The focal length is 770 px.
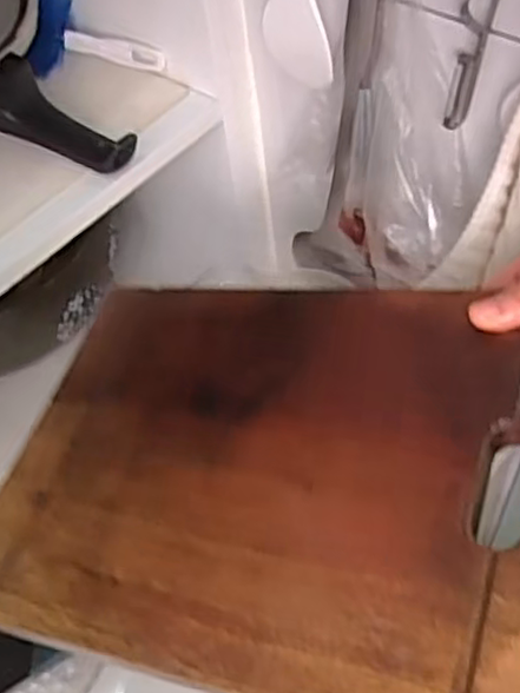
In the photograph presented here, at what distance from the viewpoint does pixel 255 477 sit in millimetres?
443

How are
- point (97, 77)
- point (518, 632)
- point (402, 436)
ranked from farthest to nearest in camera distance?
point (97, 77), point (402, 436), point (518, 632)

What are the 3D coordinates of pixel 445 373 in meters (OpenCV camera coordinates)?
(0.104, 0.015, 0.432)

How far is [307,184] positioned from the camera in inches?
27.23

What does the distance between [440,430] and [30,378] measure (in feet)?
1.761

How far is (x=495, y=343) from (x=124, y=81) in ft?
1.411

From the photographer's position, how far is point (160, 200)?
79.0 centimetres

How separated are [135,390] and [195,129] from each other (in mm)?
263

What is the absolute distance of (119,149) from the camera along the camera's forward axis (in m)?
0.594

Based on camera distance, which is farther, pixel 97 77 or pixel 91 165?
pixel 97 77

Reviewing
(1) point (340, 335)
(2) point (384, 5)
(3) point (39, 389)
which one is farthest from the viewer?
(3) point (39, 389)

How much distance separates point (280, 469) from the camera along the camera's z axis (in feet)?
1.446

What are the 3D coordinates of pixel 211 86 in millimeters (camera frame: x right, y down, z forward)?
(-40, -217, 659)

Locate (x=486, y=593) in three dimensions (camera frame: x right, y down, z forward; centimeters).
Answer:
(10.4, 11.3, 34.6)

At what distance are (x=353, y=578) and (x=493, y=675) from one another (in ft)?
0.269

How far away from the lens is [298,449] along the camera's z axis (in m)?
0.443

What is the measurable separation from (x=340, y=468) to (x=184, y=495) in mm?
95

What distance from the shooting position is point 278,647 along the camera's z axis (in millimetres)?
369

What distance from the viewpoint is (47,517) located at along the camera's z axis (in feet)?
1.562

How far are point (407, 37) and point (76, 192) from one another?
10.57 inches

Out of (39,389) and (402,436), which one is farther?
(39,389)

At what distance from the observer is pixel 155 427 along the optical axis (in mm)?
494

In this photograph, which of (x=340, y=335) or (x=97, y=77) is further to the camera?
(x=97, y=77)
